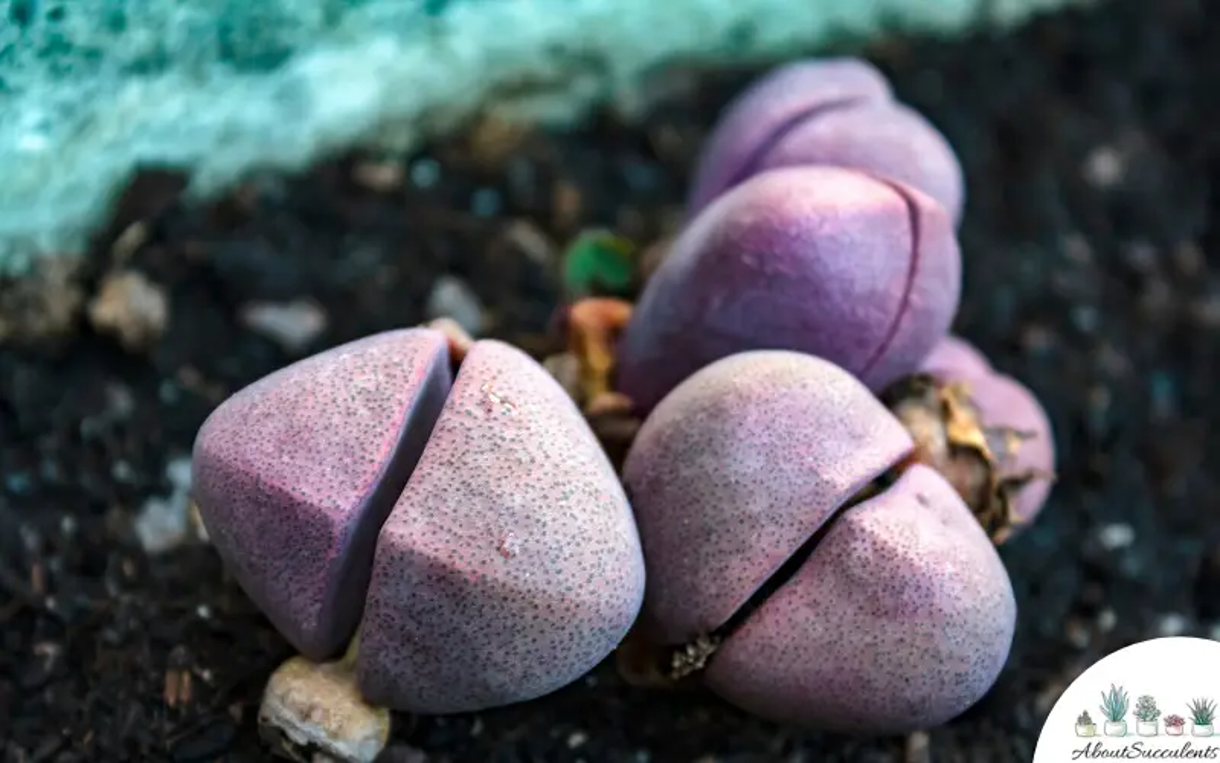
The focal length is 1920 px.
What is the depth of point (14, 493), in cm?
23.6
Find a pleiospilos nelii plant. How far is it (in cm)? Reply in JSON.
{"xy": [813, 550], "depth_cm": 20.4}
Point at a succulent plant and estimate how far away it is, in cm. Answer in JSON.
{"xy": [423, 521], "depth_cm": 18.9}
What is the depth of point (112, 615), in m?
0.221
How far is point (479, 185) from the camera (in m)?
0.298
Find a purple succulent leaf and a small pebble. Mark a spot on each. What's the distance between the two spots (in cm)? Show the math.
Purple succulent leaf: at (500, 551), depth ≈ 19.0 cm
Small pebble: at (166, 511), depth ≈ 23.8 cm
Offset in the image plane ≈ 4.4 cm
Depth offset = 23.8 − 19.0 = 4.8 cm
Distance = √(offset in the image plane² + depth offset²) = √(4.4² + 4.8²) = 6.5 cm
